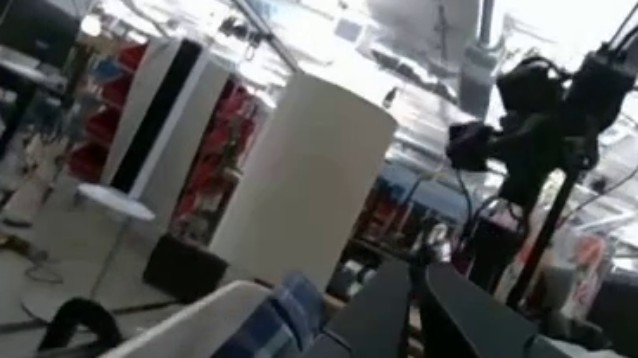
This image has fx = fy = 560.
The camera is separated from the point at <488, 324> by 7 cm.
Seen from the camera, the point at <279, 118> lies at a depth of 68 cm.
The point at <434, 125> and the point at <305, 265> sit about 471 cm from each other.
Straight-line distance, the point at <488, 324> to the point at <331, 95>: 60 cm.
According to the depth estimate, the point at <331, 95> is 66 cm from the camera.
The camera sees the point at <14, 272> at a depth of 327 cm.
